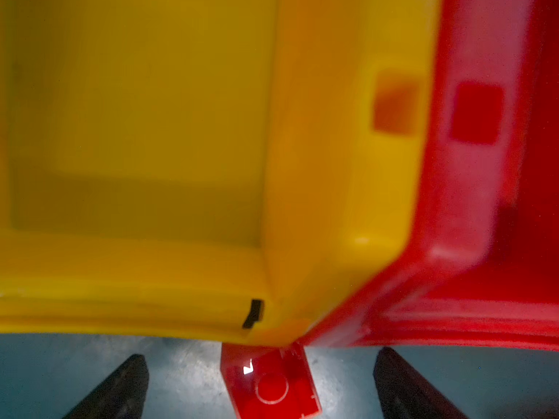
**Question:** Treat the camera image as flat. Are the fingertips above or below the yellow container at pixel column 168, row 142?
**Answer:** Below

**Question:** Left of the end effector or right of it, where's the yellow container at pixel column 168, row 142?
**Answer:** Left

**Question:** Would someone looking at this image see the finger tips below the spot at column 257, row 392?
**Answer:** No

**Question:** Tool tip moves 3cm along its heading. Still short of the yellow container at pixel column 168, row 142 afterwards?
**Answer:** Yes

